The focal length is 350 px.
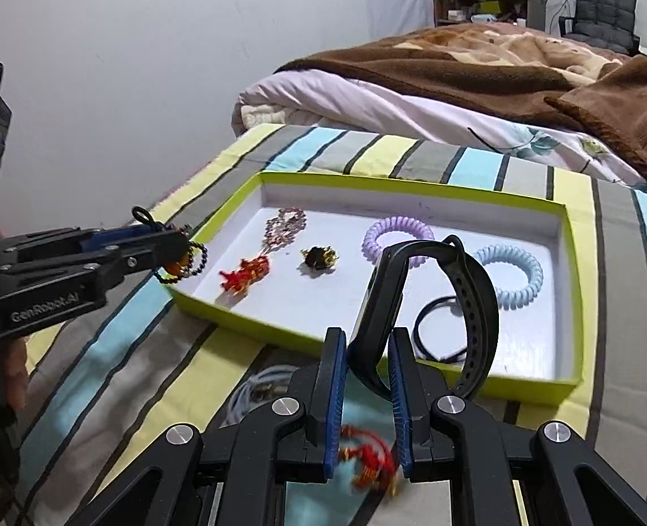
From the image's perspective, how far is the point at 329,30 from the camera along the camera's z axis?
145.6 centimetres

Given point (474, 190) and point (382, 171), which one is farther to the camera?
point (382, 171)

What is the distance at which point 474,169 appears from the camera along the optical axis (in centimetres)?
31.4

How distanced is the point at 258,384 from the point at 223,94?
138.6cm

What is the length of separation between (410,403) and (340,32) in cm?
188.7

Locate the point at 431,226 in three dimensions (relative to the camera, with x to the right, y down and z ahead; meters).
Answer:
(0.087, -0.030, 0.270)

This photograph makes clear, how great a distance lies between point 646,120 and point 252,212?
62.9 cm

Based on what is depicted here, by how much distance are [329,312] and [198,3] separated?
4.475 feet

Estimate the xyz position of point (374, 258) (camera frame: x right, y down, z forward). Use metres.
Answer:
(0.037, -0.003, 0.253)

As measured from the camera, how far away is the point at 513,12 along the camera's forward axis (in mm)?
1621

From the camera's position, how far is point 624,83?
0.409 meters

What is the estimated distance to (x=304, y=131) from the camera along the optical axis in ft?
1.470

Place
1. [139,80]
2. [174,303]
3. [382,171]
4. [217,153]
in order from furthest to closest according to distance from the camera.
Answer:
[217,153], [139,80], [382,171], [174,303]

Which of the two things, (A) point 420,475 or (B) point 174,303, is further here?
(B) point 174,303

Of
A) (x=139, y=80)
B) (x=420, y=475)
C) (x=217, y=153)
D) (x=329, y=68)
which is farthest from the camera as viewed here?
(x=217, y=153)

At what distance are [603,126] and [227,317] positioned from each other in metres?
0.570

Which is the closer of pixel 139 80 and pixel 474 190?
pixel 474 190

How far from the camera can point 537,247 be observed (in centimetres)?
23.1

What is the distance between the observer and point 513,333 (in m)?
0.190

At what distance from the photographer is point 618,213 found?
23.7 centimetres

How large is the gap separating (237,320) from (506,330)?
0.557 feet

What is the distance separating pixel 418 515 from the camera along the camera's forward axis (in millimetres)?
132

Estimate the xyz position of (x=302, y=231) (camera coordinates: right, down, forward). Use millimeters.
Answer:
(-18, -27, 297)
